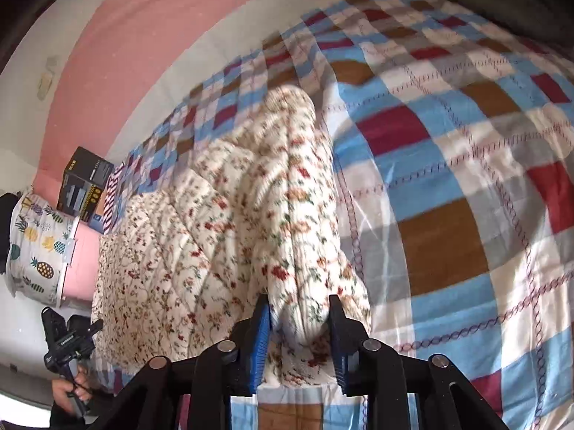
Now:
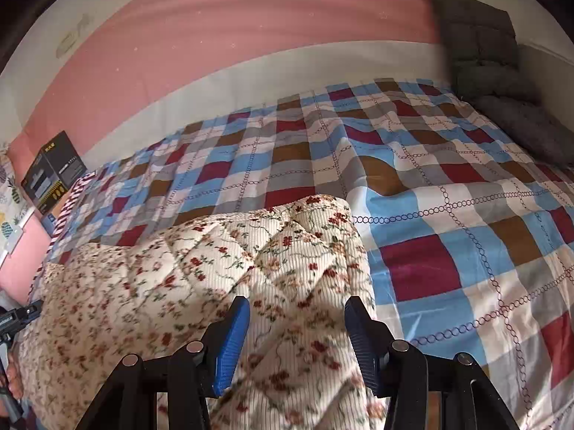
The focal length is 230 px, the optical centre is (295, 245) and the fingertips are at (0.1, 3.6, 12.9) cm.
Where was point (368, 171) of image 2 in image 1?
[338, 70]
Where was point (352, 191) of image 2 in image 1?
[327, 89]
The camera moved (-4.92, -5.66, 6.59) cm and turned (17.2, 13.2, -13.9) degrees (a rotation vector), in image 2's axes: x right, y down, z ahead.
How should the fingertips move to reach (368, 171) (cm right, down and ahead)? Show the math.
Same point in image 1: (338, 70)
Lens distortion: too large to triangulate
Depth by eye ~ 28.8 cm
Right of the camera ~ 9.9 cm
Down from the camera ~ -10.0 cm
From the fingertips = (right, down, depth) - fingertips = (9.9, -10.0, 28.8) - (0.1, 3.6, 12.9) = (9.8, -13.6, 15.9) cm
Between the fingers? no
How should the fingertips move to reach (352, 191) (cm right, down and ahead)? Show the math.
Same point in image 1: (327, 89)
Lens distortion: too large to triangulate
Depth by eye ~ 24.9 cm
Right of the camera ~ 6.5 cm
Down from the camera ~ -6.1 cm
From the fingertips = (right, down, depth) - fingertips = (6.5, -6.1, 24.9) - (0.1, 3.6, 12.9) = (6.4, -9.7, 12.0) cm
Between the fingers? no
